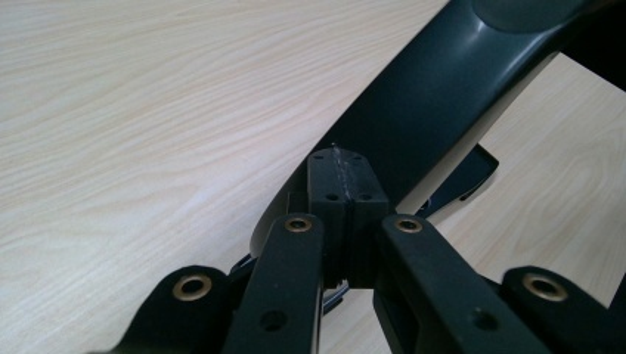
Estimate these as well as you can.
distance camera to the surface at (479, 47) - 0.09 metres.
camera range to the surface at (544, 83) - 0.38 metres.
sensor-to-surface at (406, 103) distance - 0.10 metres.
sensor-to-surface at (391, 282) distance - 0.08 metres.
